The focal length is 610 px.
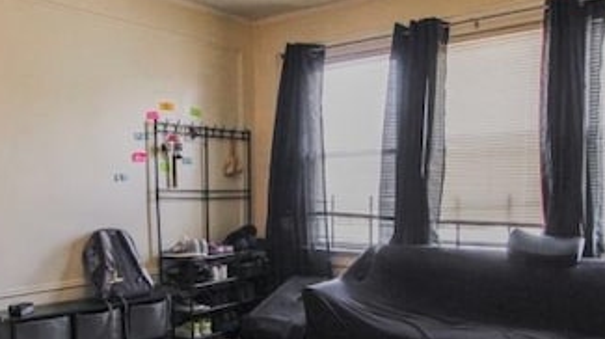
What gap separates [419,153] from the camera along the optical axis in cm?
393

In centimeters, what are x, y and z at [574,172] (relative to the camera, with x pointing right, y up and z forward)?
(147, -2, 340)

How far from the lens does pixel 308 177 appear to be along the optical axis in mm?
4516

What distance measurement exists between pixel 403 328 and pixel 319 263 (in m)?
1.31

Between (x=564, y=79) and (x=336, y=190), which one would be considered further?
(x=336, y=190)

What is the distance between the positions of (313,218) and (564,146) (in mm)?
1787

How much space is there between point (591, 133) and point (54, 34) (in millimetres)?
3095

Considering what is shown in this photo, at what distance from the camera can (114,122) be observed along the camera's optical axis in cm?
395

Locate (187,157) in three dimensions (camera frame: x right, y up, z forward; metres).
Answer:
(-0.85, 0.08, 4.47)

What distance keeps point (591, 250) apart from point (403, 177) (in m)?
1.17

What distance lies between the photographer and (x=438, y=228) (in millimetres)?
3969

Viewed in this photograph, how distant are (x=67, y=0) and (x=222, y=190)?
1.76 metres

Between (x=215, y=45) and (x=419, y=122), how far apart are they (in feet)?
5.70

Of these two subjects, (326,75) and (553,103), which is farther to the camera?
(326,75)

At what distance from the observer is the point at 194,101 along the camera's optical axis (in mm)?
4549

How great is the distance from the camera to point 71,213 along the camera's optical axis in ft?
12.1

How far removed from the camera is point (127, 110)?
4.04m

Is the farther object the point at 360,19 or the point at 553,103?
the point at 360,19

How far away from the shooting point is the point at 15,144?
3402 mm

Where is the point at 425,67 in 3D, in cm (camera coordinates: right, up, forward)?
(77, 63, 397)

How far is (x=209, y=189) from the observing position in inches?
183
